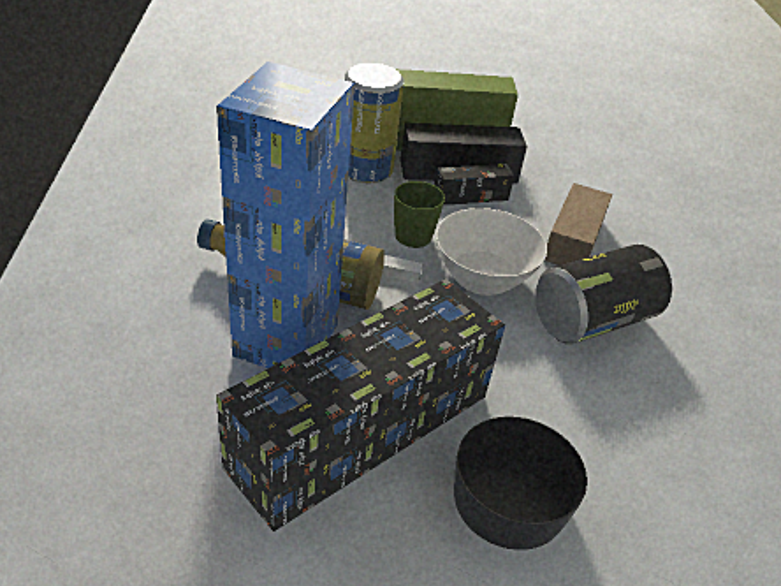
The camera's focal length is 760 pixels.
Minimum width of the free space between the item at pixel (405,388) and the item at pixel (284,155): 38 mm
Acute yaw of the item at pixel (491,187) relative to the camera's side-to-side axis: 15 degrees
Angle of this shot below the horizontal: 41 degrees
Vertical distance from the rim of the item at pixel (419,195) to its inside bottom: 47 mm
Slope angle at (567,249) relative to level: 90 degrees
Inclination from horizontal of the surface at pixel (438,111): 90 degrees
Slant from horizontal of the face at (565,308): 90 degrees
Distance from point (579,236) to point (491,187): 135 mm
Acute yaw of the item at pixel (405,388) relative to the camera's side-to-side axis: 41 degrees
